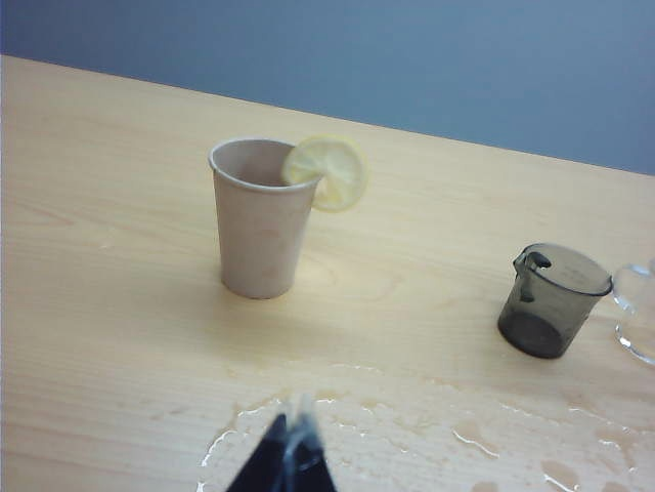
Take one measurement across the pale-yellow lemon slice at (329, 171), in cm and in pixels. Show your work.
Physical span ≈ 5.4 cm
Endpoints: (297, 144), (361, 199)
Apparent span = √((361 − 297)² + (199 − 144)²) = 84 px
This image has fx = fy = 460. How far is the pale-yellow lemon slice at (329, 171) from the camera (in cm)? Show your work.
Depth = focal length × physical span / apparent span = 460 × 5.4 / 84 = 29.6 cm
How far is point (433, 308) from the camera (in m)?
0.354
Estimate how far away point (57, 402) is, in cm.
23.9
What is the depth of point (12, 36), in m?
0.661
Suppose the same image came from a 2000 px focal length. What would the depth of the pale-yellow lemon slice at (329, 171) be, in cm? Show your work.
Depth = focal length × physical span / apparent span = 2000 × 5.4 / 84 = 128.6 cm
